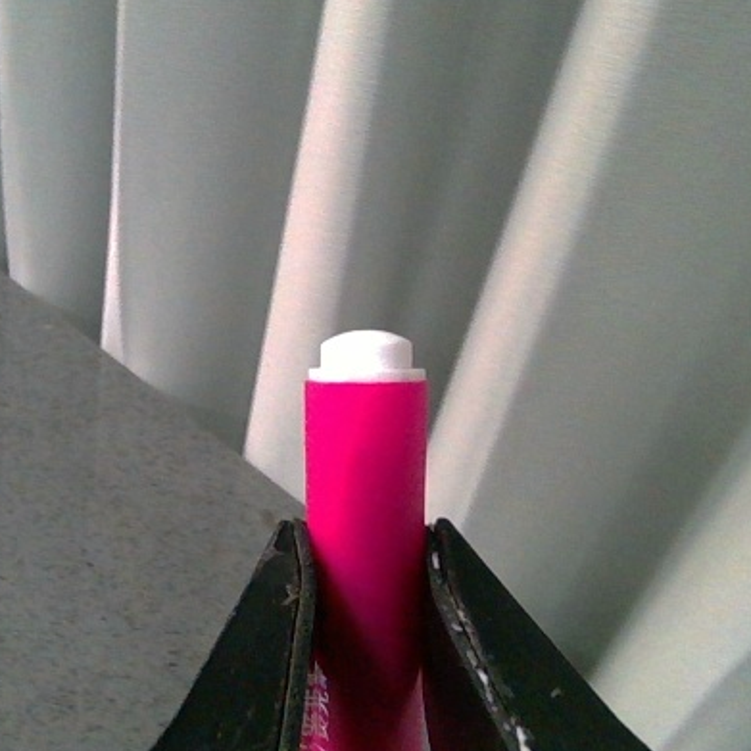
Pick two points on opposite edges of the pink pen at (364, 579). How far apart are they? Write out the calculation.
Real size ≈ 1.2 cm
Edges: (319, 578), (421, 581)
Size in pixels = √((421 - 319)² + (581 - 578)²) = 102 px
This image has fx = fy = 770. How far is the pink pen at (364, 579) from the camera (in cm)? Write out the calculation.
Distance from the camera = focal length × real size / size in pixels = 770 × 1.2 / 102 = 9.1 cm
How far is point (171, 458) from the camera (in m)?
0.484
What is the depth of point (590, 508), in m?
0.378
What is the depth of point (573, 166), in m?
0.280
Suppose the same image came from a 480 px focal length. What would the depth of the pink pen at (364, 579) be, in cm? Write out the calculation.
Distance from the camera = focal length × real size / size in pixels = 480 × 1.2 / 102 = 5.6 cm
